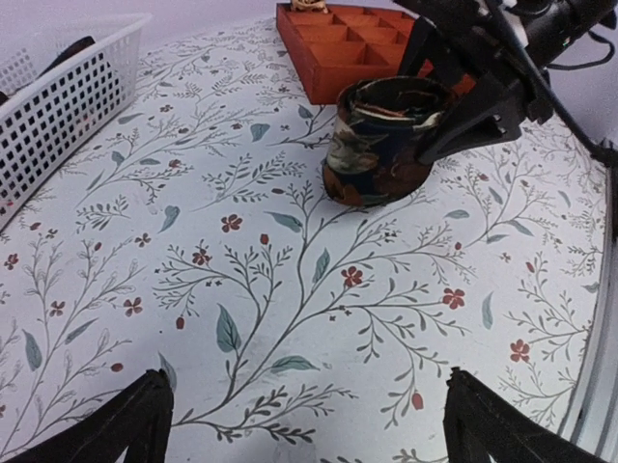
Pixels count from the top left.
Question: Which ways, and how much each, should the gripper shift so its fingertips land on the orange tray near column 349, row 45? (Unit: millimeters) Roughly is fine. Say it as you would aloud.
Answer: fifty-five millimetres right, then one hundred thirty-six millimetres up, then three hundred eighty-eight millimetres forward

